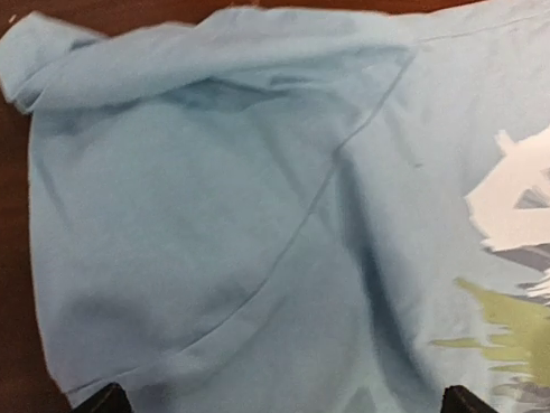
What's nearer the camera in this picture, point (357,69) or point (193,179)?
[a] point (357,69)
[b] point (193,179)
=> [b] point (193,179)
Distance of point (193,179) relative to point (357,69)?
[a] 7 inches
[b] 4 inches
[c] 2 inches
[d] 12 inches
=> [b] 4 inches
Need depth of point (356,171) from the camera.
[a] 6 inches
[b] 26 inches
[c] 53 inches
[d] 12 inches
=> [a] 6 inches
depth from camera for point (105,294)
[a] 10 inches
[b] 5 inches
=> [b] 5 inches
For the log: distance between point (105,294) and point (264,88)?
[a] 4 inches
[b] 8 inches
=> [a] 4 inches
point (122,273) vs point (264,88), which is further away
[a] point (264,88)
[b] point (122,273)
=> [a] point (264,88)
